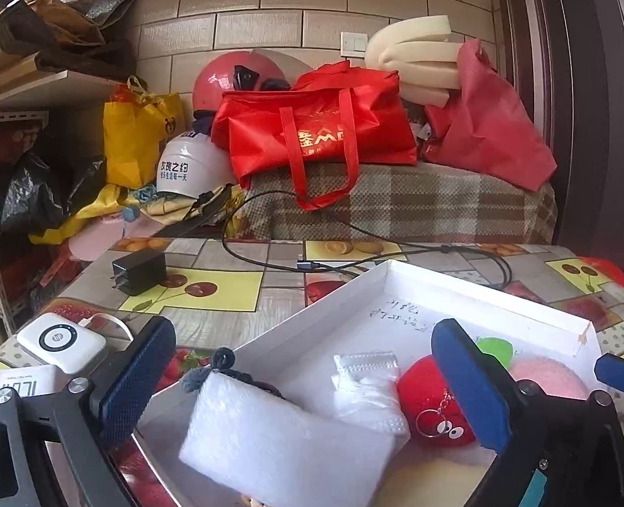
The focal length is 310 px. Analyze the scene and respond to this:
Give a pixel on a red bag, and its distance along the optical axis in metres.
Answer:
(317, 130), 0.540 metres

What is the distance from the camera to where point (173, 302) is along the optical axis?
0.322 m

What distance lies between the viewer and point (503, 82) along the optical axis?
1.720 ft

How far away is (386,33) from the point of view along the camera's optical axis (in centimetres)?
55.4

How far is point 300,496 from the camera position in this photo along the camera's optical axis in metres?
0.102

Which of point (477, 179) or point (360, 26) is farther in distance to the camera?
point (360, 26)

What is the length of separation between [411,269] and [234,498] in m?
0.276

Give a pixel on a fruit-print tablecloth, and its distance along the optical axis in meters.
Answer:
(207,291), 0.353 meters

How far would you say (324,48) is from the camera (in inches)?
30.62

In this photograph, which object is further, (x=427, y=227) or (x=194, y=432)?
(x=427, y=227)

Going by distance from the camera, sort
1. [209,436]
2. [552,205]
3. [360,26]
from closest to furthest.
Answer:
1. [209,436]
2. [552,205]
3. [360,26]

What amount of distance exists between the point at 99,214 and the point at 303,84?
22.83 inches

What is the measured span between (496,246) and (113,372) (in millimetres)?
595

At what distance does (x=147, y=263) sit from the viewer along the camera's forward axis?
0.336 m

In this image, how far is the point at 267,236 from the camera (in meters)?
0.629

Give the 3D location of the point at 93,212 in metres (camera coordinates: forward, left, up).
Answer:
(0.620, 0.538, 0.094)

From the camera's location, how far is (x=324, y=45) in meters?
0.775

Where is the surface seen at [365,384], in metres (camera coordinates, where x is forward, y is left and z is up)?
(0.175, -0.033, -0.080)

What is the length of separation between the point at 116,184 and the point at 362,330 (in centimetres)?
70.9
